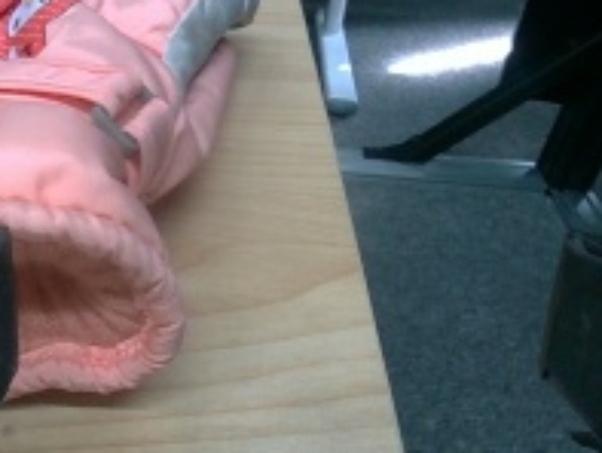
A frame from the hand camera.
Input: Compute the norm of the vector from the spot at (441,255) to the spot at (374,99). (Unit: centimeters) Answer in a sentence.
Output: Taking depth into account, the spot at (441,255) and the spot at (374,99) are 49.2cm apart.
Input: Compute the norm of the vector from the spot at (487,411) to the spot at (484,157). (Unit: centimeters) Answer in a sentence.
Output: Taking depth into account, the spot at (487,411) and the spot at (484,157) are 60.8cm apart.
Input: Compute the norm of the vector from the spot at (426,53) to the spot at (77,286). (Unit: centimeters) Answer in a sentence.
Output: Taking depth into account, the spot at (426,53) and the spot at (77,286) are 168.3cm apart.
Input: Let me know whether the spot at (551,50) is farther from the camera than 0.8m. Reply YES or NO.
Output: YES.
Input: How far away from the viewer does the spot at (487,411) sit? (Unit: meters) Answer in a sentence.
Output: The estimated depth of the spot at (487,411) from the camera is 0.895m.
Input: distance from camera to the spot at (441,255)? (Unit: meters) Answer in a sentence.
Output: Measured from the camera, the spot at (441,255) is 1.126m away.
